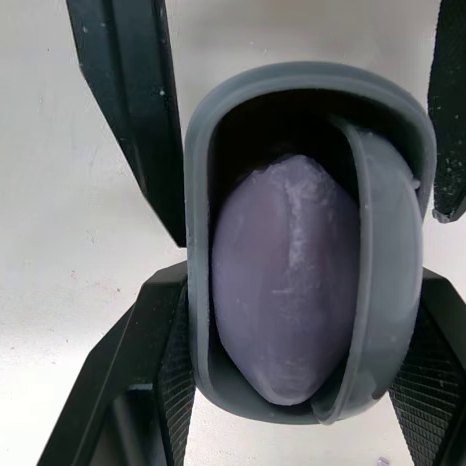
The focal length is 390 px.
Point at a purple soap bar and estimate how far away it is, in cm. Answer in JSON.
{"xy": [288, 227], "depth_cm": 5.6}
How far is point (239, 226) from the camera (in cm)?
6.3
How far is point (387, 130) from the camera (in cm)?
7.3
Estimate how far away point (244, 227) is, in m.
0.06
